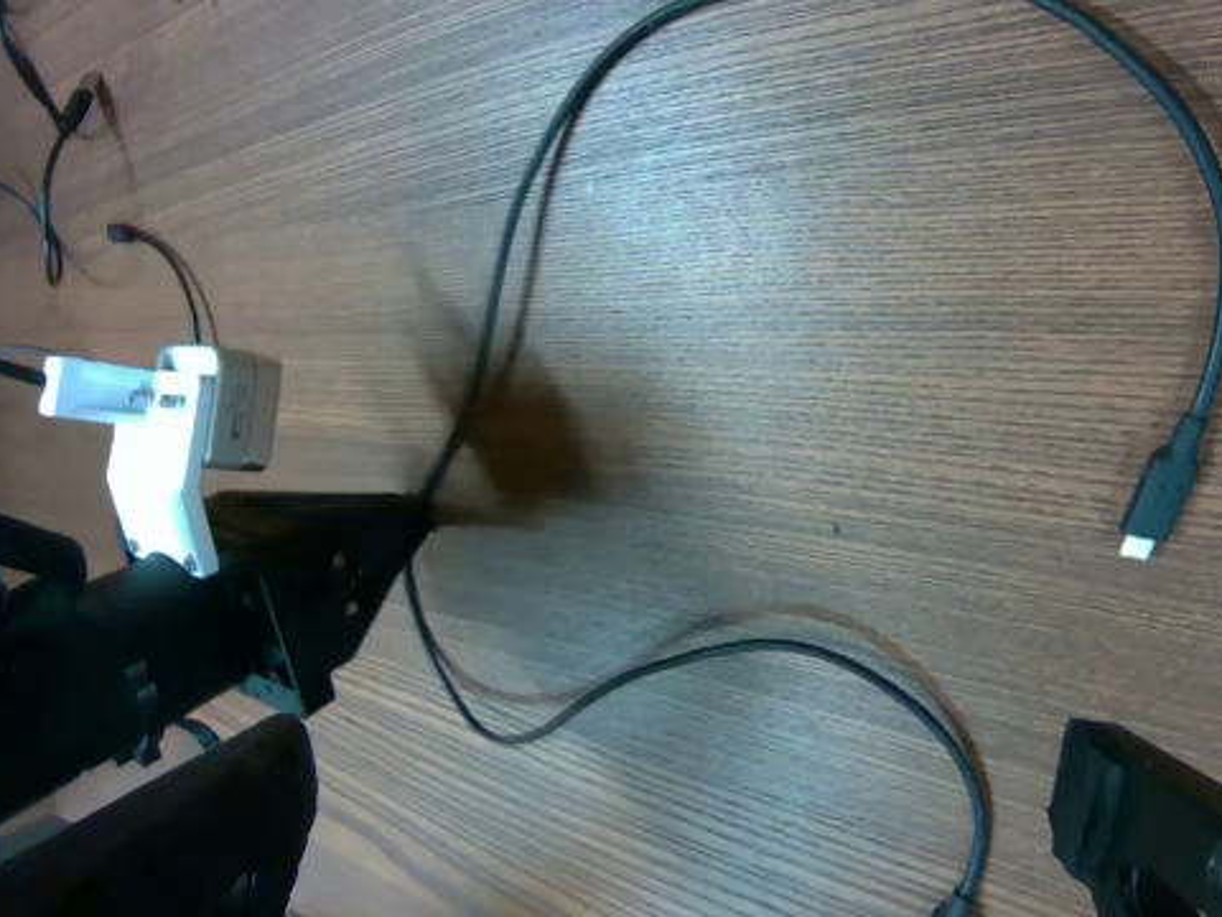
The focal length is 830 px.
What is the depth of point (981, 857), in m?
0.266
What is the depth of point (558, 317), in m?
0.310
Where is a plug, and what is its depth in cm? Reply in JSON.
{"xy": [1169, 480], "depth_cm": 21.0}
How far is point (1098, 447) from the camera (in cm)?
22.1
